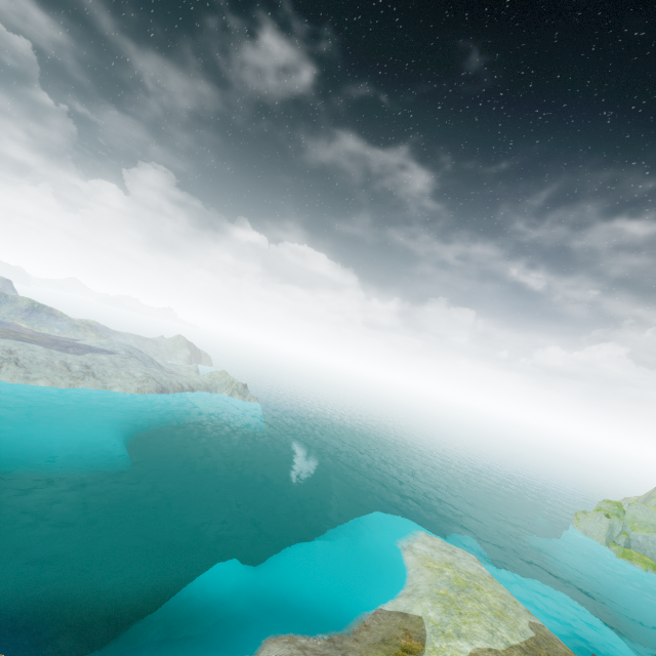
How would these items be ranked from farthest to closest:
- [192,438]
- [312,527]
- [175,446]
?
[192,438] → [175,446] → [312,527]

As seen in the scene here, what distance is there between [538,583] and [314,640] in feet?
71.9

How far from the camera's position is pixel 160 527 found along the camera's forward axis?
107ft

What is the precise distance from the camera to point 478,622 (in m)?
15.9

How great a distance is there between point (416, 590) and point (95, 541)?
2690cm

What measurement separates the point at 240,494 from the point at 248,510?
4054mm

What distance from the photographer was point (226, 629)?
14727mm

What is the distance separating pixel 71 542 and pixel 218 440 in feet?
92.5

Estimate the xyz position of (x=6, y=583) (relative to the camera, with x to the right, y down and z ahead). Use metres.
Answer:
(-22.88, 18.21, 23.36)

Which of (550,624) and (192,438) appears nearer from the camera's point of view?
(550,624)

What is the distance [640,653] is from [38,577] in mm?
45207

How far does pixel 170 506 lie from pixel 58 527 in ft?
37.7

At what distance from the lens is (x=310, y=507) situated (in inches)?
1831

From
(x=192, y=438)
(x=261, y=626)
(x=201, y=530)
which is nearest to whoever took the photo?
(x=261, y=626)

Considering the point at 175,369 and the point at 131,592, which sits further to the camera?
the point at 175,369

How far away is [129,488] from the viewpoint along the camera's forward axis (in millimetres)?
31922

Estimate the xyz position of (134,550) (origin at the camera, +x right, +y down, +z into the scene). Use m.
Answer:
(-17.18, 19.83, 29.17)

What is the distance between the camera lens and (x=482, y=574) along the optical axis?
2205cm

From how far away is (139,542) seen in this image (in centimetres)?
2995

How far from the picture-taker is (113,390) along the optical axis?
138 ft

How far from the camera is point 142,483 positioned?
38156 mm

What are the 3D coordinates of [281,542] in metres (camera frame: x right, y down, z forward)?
(-5.20, 23.96, 36.59)

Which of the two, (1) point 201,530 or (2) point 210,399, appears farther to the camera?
(2) point 210,399
